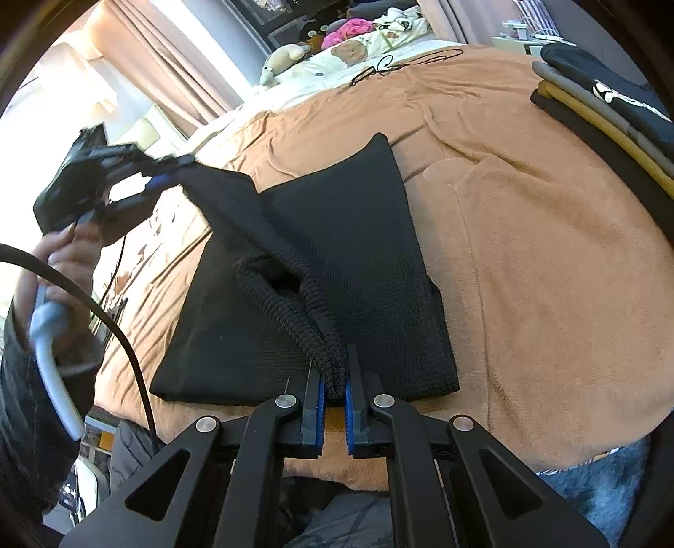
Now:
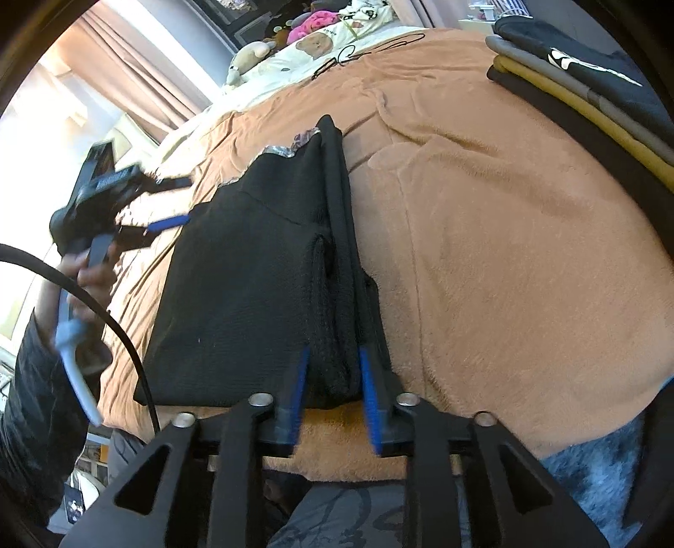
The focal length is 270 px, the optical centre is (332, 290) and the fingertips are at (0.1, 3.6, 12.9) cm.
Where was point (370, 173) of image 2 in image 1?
[426, 184]
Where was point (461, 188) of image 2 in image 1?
[516, 207]
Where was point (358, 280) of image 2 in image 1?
[423, 287]
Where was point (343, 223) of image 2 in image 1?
[404, 230]
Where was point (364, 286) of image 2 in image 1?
[430, 293]
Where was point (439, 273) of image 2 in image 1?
[502, 286]
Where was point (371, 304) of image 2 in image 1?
[436, 312]
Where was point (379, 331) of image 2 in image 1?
[444, 339]
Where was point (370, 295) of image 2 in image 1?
[435, 303]
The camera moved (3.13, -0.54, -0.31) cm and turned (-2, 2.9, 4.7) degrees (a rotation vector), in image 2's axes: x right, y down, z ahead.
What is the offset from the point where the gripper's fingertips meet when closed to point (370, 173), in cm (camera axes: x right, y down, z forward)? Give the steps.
Match in image 1: (426, 184)
Lens distortion: too large to triangulate
Estimated depth ≈ 22.2 cm
Right of the camera ≈ 3.3 cm
Down from the camera ≈ -10.4 cm
Offset = (right, down, depth) - fingertips = (3.3, -10.4, 22.2) - (0.1, 3.6, 12.9) = (3.2, -14.0, 9.3) cm
Is that point where the fingertips would close? no
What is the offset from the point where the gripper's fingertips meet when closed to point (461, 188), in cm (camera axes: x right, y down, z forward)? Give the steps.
Match in image 1: (516, 207)
Lens distortion: too large to triangulate
Estimated depth ≈ 16.3 cm
Right of the camera ≈ 9.0 cm
Down from the camera ≈ -7.1 cm
Offset = (right, down, depth) - fingertips = (9.0, -7.1, 16.3) - (0.1, 3.6, 12.9) = (8.9, -10.7, 3.4) cm
Is that point where the fingertips would close? no
